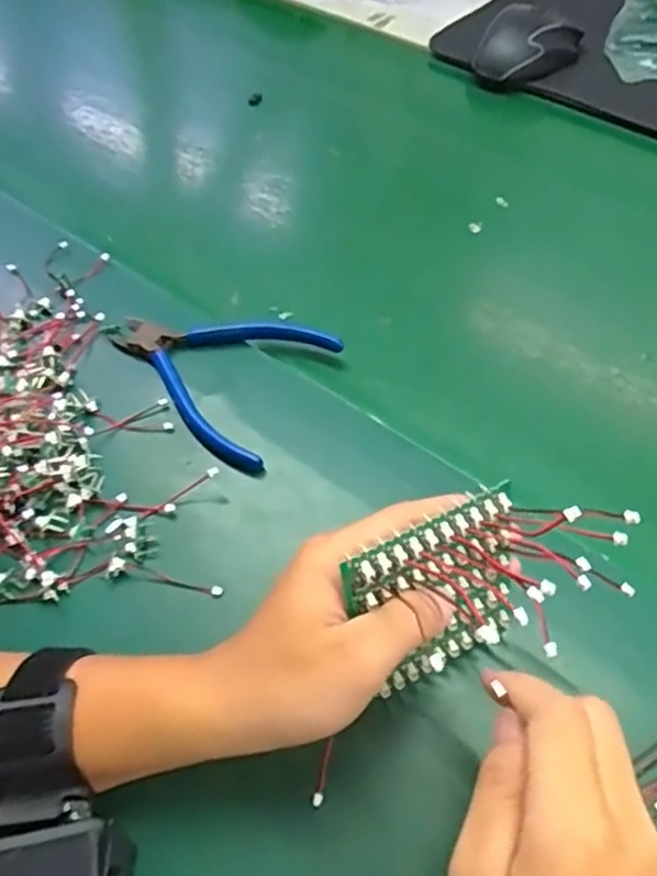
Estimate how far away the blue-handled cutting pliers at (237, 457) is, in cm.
45.0
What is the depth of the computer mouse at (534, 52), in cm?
67.7
